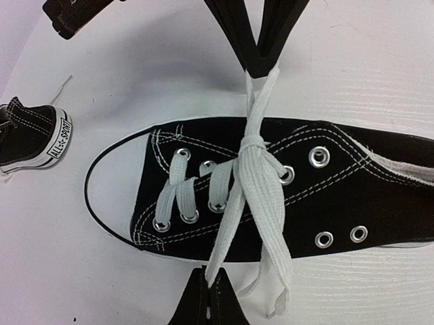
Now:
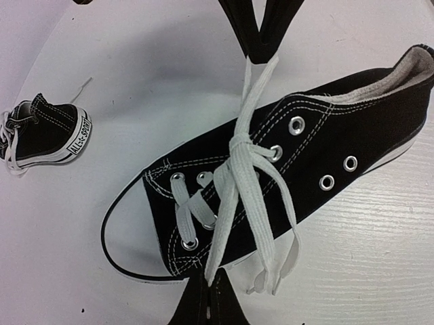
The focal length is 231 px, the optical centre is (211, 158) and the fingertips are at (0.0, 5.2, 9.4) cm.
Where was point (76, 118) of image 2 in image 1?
[55, 120]
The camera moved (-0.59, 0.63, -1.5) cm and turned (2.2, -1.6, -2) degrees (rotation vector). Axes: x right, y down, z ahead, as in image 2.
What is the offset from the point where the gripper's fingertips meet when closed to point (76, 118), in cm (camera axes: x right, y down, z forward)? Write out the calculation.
Match in image 1: (55, 120)
Lens distortion: too large to triangulate
Depth: about 20.6 cm
Right of the camera: about -13.6 cm
Down from the camera: about -4.1 cm
Offset = (right, down, depth) - fingertips = (-13.6, -4.1, 20.6) - (0.0, 5.2, 9.4) = (-13.6, -9.3, 11.2) cm
Is that point where the fingertips would close? no
